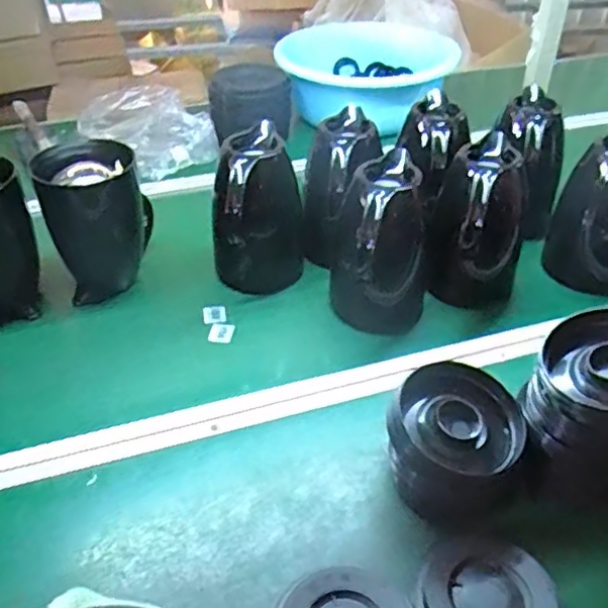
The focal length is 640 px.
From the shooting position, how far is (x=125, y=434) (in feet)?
2.299

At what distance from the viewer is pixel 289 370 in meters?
0.804

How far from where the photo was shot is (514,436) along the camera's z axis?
59.5 cm

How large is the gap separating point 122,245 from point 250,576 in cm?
50.0

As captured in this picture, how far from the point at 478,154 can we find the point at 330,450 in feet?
1.399

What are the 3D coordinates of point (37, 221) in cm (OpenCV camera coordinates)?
(-44.4, -13.7, 106.6)

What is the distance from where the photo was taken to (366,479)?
0.662 metres

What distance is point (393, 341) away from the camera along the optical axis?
2.756 ft

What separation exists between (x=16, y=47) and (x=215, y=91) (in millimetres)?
700

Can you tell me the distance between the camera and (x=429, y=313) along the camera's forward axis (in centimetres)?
84.5

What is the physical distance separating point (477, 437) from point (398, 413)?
78mm

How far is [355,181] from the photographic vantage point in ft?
2.593

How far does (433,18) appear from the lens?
6.319 ft

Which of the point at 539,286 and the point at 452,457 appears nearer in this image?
the point at 452,457

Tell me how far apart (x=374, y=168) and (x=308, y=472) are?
1.226 ft

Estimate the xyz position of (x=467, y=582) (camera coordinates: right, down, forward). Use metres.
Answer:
(0.141, 0.241, 0.554)

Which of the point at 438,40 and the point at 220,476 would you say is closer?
the point at 220,476

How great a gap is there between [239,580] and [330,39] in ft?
3.985

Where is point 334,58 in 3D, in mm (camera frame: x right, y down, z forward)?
(71, -565, 1470)

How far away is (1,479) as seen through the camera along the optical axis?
0.660m

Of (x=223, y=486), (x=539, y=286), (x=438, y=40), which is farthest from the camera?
(x=438, y=40)

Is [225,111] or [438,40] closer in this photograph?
[225,111]

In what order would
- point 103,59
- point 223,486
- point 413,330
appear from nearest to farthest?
point 223,486
point 413,330
point 103,59
